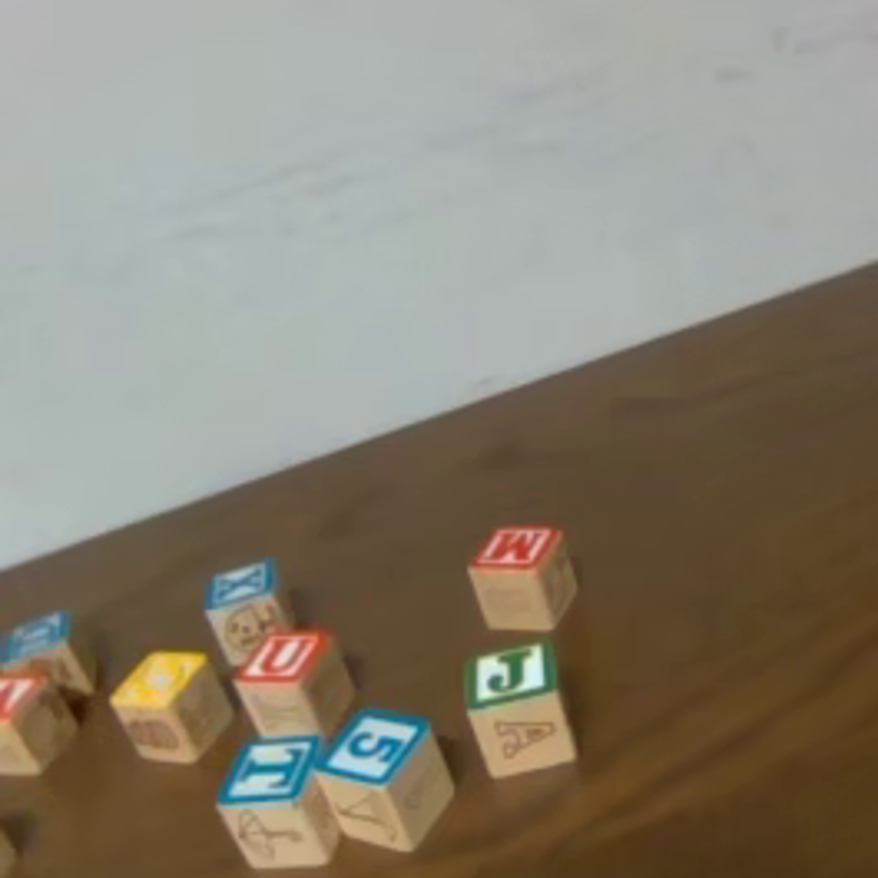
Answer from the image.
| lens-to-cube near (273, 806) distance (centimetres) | 33.5 |
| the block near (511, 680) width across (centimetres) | 3.0 |
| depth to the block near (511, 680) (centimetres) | 35.1 |
